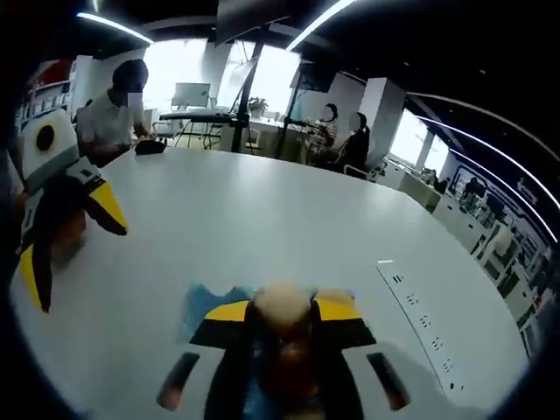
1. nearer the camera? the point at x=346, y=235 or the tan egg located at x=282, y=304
Closer: the tan egg located at x=282, y=304
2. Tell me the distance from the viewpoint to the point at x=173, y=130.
Roughly 2143 mm.
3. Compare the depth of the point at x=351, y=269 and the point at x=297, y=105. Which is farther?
I'd go with the point at x=297, y=105.
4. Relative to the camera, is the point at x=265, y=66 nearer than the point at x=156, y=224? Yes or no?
no
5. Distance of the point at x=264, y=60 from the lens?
2875 mm or so.
